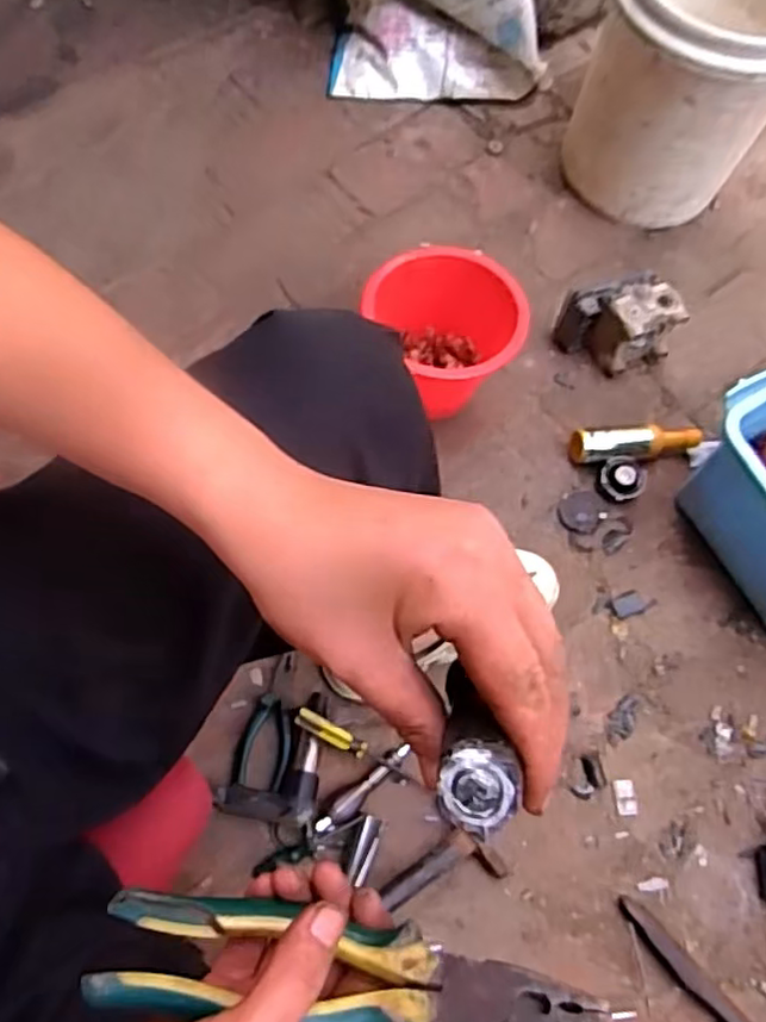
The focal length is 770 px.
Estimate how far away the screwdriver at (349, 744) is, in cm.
78.9
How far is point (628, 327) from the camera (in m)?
0.883
